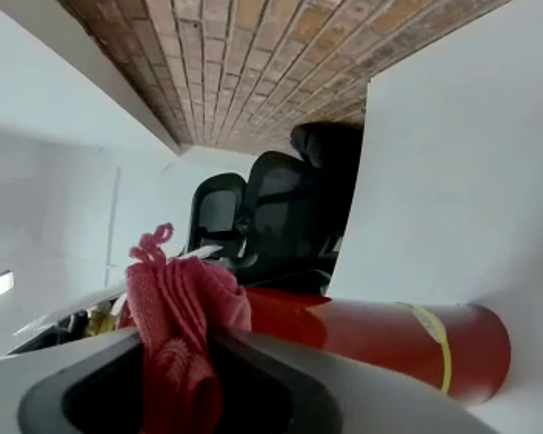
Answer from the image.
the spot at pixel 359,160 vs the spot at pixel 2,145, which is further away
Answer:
spot at pixel 2,145
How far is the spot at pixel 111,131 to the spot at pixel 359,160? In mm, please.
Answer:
1239
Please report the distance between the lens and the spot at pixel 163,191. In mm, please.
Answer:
2347
